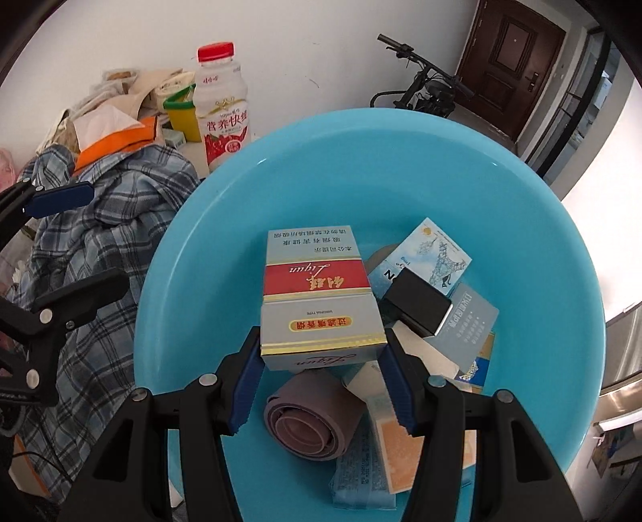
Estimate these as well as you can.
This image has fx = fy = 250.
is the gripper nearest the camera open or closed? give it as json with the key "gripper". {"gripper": "open"}
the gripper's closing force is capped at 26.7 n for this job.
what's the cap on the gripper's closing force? the closing force is capped at 26.7 n.
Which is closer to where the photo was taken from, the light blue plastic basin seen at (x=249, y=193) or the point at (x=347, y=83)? I'd say the light blue plastic basin seen at (x=249, y=193).
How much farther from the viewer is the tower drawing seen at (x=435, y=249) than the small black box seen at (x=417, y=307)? Roughly 48 mm farther from the camera.
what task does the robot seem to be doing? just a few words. moving a box in or out of a basin
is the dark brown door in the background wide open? no, the brown door looks shut.
